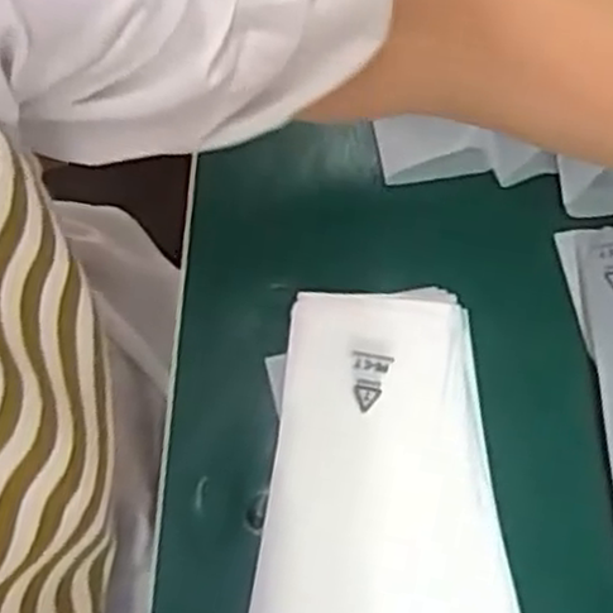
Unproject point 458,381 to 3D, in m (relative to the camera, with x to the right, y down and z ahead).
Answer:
(0.067, 0.033, 0.409)

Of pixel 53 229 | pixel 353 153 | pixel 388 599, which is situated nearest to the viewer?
pixel 53 229

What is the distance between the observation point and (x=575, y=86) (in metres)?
0.31

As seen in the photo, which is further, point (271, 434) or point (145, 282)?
point (145, 282)

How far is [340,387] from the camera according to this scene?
411 mm

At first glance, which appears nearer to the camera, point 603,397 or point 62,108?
point 62,108

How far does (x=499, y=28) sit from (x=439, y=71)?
29 mm

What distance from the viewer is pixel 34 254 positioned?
284 millimetres

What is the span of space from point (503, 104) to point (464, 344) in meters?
0.12

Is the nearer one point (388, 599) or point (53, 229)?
point (53, 229)

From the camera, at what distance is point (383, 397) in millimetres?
409

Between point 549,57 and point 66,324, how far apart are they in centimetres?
17.9

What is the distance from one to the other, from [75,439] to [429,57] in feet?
0.57

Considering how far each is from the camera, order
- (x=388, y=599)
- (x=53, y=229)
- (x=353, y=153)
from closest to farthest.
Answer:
(x=53, y=229) → (x=388, y=599) → (x=353, y=153)

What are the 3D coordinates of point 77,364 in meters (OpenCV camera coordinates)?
(-0.072, 0.018, 0.295)

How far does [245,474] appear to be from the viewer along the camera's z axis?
0.41 m

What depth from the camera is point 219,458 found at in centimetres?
41.4

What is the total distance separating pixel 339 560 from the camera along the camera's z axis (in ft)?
1.30

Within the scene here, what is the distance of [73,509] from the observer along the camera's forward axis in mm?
295

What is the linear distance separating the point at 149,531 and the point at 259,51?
0.784ft

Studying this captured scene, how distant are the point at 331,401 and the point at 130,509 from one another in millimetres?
103

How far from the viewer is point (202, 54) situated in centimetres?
27.0

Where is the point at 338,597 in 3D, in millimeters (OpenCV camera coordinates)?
(13, 123, 393)
